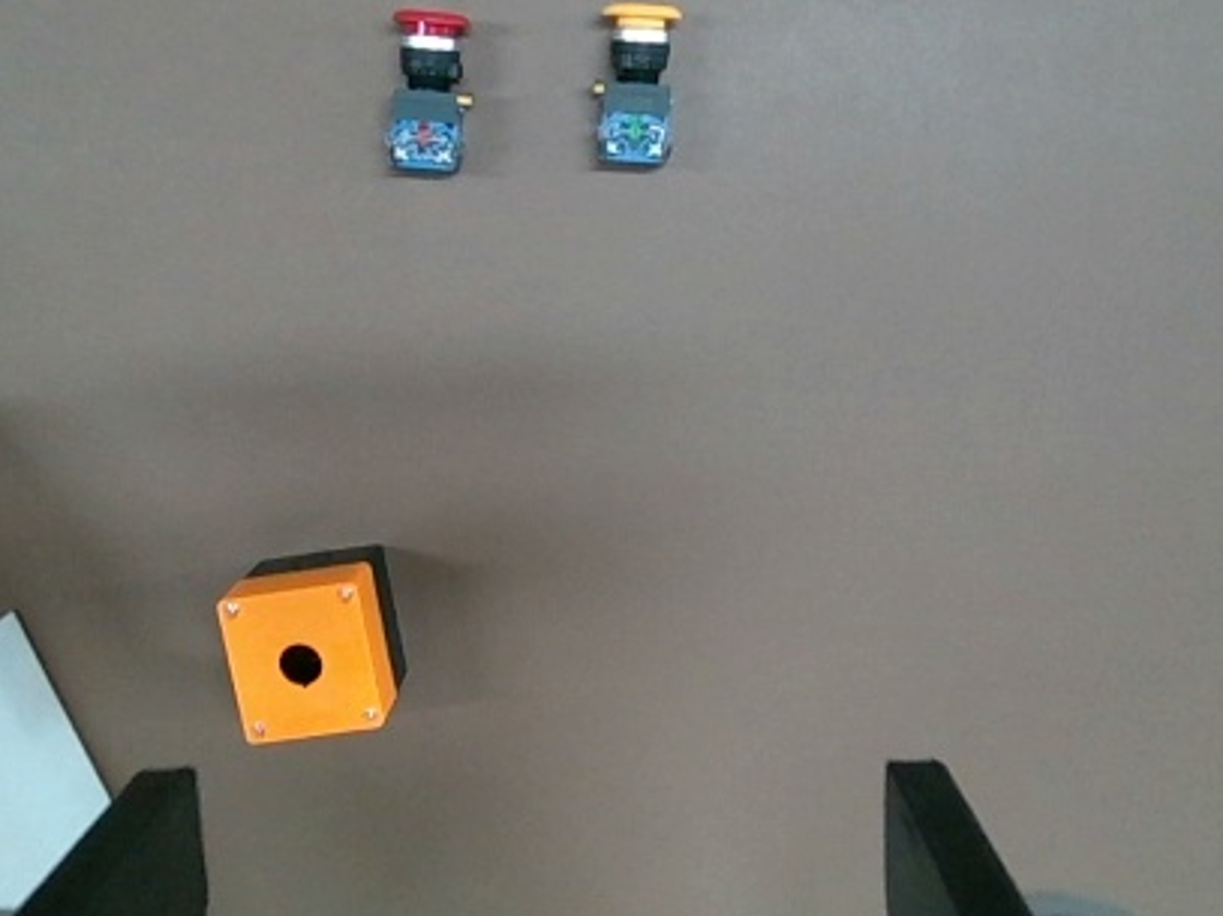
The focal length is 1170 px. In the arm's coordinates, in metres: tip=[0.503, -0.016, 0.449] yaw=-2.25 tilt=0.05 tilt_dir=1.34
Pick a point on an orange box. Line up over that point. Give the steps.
Orange box: at (308, 626)
Spot straight below the gripper: (631, 355)
Offset right in the picture ≈ -0.160 m
Offset up in the picture ≈ -0.125 m
Picture right, in the arm's axes = (cos(yaw), sin(yaw)) = (cos(-2.25), sin(-2.25)) = (-0.628, -0.778)
Picture up, in the arm's axes = (-sin(yaw), cos(yaw)) = (0.778, -0.628)
Move = offset right * picture right + offset up * picture up = -0.160 * (-0.628, -0.778) + (-0.125) * (0.778, -0.628) = (0.003, 0.203) m
Target = tip + move = (0.503, -0.016) + (0.003, 0.203) = (0.506, 0.187) m
Distance to move = sqrt(0.003^2 + 0.203^2) = 0.203 m
Lined up already (within 0.02 m)? 0.203 >= 0.02, so no
